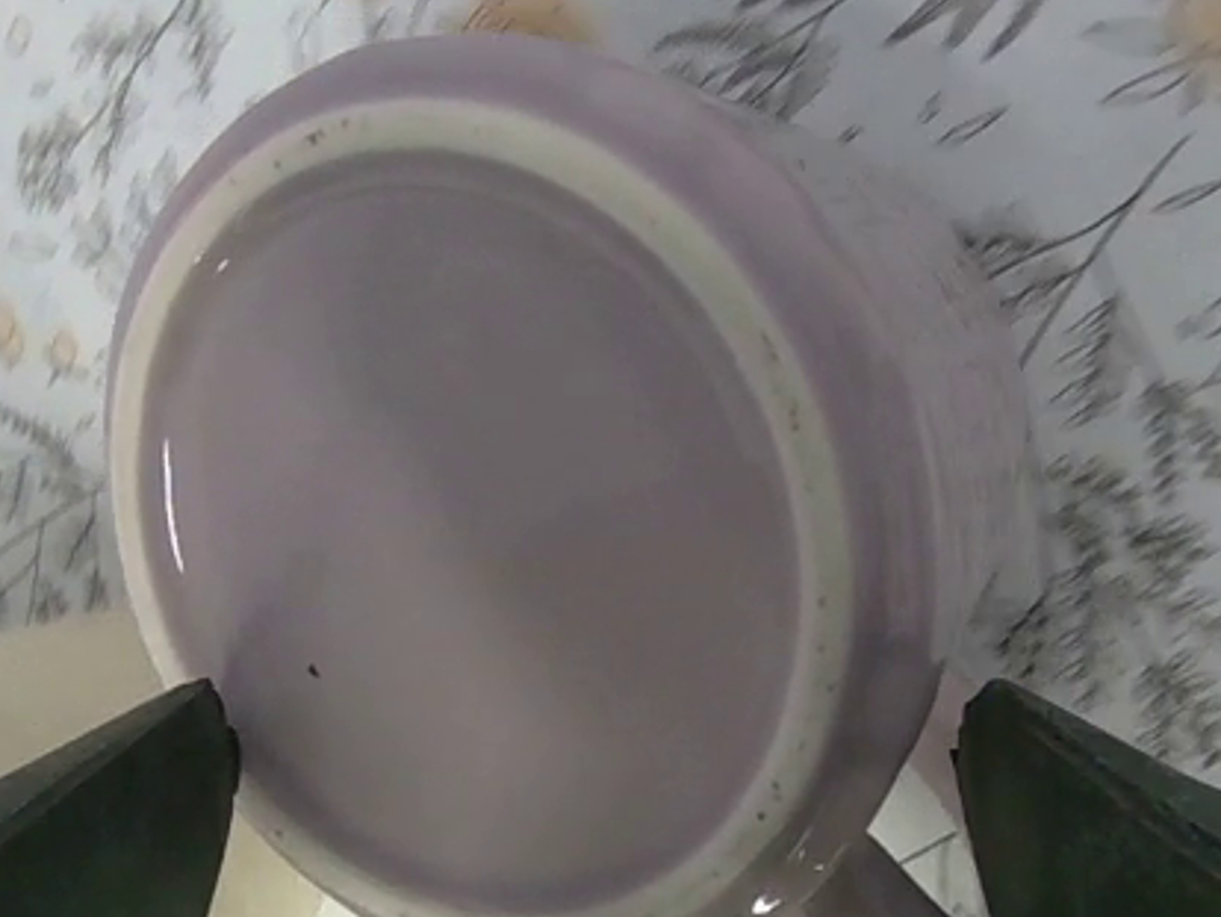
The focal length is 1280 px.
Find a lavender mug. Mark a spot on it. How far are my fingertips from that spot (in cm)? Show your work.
Where the fingertips would meet: pixel (592, 708), depth ≈ 14.9 cm
Lavender mug: pixel (573, 505), depth ≈ 11.9 cm
Ahead = object depth − fingertip depth = 11.9 − 14.9 = -3.0 cm
Right of the fingertips ≈ -0.2 cm
Down from the fingertips ≈ -2.3 cm
Distance = √(ahead² + right² + down²) = √((-3.0)² + (-0.2)² + (-2.3)²) = 3.8 cm
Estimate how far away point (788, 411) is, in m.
0.11
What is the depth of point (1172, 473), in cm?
17.6
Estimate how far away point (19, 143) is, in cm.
26.4
